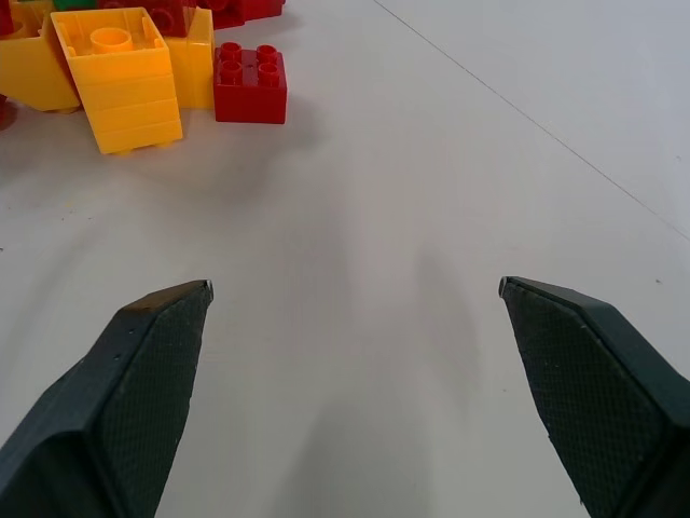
Query: Checking: how far is the point at (423, 234) from my camera right now? (Unit: m) Answer in a sentence.
Result: It's about 0.180 m away.
Query: Checking: how far is the point at (185, 48) from my camera right now? (Unit: m) Answer in a sentence.
Result: It's about 0.175 m away.
Query: Checking: how far is the point at (326, 487) from my camera right now? (Unit: m) Answer in a sentence.
Result: It's about 0.117 m away.
Query: Checking: how far is the point at (595, 448) from my camera right now? (Unit: m) Answer in a sentence.
Result: It's about 0.068 m away.
Query: Checking: how far is the point at (232, 112) from my camera right now? (Unit: m) Answer in a sentence.
Result: It's about 0.193 m away.
Query: Checking: how far is the point at (326, 335) from my camera right now? (Unit: m) Answer in a sentence.
Result: It's about 0.146 m away.
Query: So how far away from us is the point at (93, 231) in this picture? (Unit: m) Tell me briefly.
Result: About 0.152 m from the camera.
